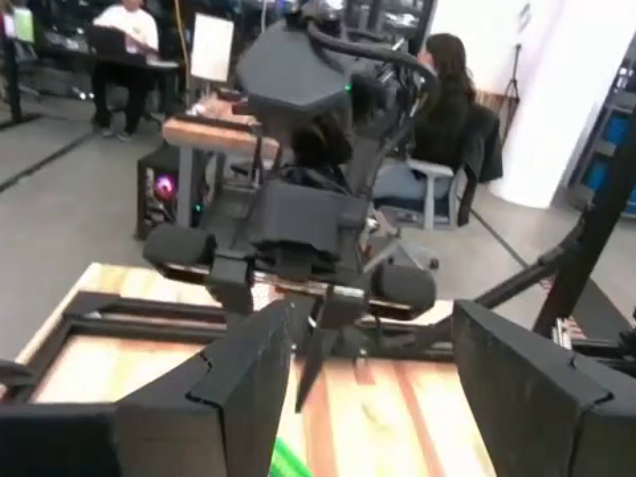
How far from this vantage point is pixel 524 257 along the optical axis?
10.907ft

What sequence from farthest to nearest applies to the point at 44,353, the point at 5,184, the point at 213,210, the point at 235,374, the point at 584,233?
the point at 5,184
the point at 213,210
the point at 584,233
the point at 44,353
the point at 235,374

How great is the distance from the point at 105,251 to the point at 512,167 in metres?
3.94

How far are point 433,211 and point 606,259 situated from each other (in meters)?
2.26

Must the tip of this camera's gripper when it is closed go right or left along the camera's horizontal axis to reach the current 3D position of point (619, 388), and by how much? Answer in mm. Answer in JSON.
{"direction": "right", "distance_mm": 30}

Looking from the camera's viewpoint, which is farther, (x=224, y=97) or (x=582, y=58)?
(x=582, y=58)

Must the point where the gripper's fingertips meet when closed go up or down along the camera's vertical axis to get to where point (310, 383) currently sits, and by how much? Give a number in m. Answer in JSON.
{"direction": "down", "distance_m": 0.077}

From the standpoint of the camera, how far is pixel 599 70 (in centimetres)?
389.2

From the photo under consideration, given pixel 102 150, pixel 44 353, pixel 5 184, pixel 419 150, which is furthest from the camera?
pixel 102 150

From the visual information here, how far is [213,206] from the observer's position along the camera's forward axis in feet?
8.73

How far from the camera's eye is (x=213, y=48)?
73.34 inches

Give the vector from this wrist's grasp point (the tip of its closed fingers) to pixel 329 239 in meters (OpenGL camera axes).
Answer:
(-0.008, 0.020, -0.137)

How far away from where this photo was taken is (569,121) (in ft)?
13.48

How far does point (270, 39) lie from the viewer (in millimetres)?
250

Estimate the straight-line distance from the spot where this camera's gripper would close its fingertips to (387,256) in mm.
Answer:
2590

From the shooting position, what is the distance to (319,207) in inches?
9.54

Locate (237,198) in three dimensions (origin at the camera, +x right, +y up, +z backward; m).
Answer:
(-0.512, 0.259, -2.783)

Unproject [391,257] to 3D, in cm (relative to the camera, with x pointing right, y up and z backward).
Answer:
(48.5, -12.7, -281.5)

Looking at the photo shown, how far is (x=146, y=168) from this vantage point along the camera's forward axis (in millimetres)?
2326

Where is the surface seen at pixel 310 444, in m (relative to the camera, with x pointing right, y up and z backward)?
(-0.009, -0.247, -0.511)

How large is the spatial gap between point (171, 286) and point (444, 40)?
6.464ft

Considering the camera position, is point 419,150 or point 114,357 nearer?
point 114,357

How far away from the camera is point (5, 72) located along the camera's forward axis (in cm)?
379.3

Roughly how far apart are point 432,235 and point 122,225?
2223 millimetres

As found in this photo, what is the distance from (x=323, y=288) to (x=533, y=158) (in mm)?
4687

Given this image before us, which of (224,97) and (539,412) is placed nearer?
(539,412)

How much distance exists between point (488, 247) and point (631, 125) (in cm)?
301.8
